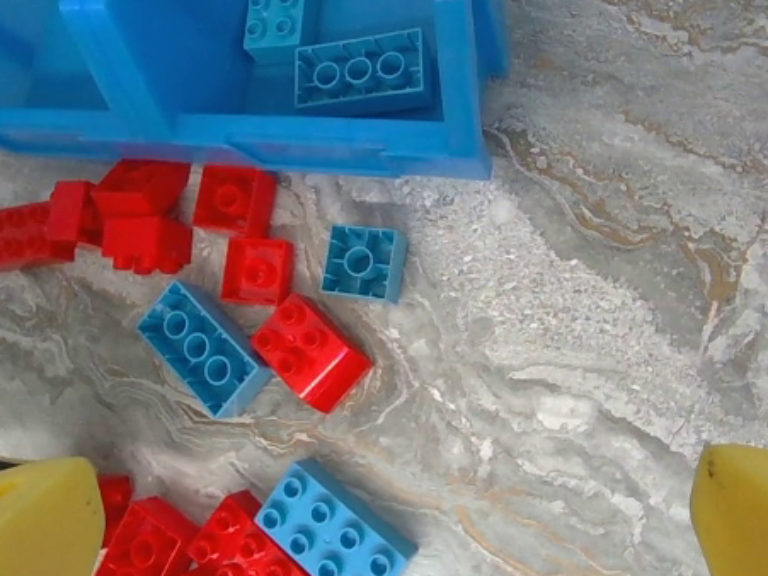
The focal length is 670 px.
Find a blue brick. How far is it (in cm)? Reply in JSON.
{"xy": [327, 529], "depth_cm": 27.9}
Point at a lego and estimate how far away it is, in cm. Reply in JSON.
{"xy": [297, 339], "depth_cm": 30.1}
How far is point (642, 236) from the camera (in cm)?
28.8
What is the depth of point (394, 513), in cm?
29.1
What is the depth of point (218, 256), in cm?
34.4
